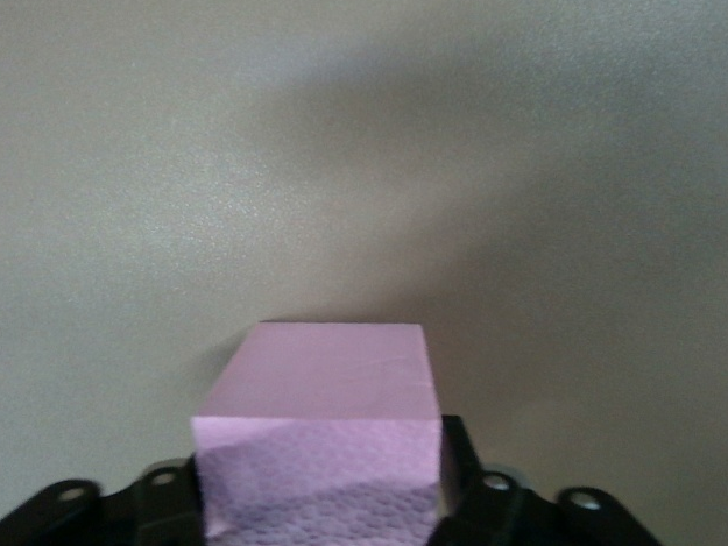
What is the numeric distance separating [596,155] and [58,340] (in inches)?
7.87

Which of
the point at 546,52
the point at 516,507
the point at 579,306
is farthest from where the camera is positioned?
the point at 579,306

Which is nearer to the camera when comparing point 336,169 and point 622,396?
point 336,169

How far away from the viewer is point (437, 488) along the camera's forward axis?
0.112 metres

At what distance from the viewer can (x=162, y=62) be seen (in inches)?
5.56

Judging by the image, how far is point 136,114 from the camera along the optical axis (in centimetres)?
14.5

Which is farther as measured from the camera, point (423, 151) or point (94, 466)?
point (94, 466)

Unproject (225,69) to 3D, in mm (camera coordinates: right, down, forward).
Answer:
(-43, -64, 142)

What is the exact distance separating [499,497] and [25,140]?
0.177 metres

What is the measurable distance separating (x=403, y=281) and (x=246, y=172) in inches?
2.53

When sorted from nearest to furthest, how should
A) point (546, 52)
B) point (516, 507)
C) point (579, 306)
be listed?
1. point (516, 507)
2. point (546, 52)
3. point (579, 306)

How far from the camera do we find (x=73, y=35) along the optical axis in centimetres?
14.0

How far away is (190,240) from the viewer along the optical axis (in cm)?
15.6

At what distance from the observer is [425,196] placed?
151mm

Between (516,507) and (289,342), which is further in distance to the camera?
(289,342)

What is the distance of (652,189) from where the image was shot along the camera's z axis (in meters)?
0.149

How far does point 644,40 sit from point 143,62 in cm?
15.6

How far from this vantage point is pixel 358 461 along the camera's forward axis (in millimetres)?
109

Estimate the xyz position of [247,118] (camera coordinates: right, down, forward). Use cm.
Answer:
(-3.7, -5.0, 14.5)

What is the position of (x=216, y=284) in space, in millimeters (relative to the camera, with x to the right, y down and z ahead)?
(-52, 4, 160)

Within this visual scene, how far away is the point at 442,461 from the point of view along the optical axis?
0.143 m

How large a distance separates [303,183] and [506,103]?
0.230ft

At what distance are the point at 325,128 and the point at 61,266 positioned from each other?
0.343 ft
